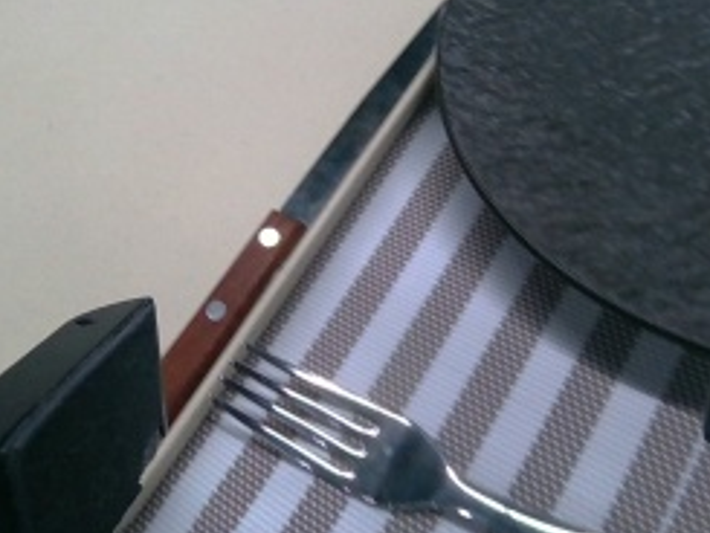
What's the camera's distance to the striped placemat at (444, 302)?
18.4 cm

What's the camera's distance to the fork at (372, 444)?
16.7 cm

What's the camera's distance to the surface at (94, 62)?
27.1 cm

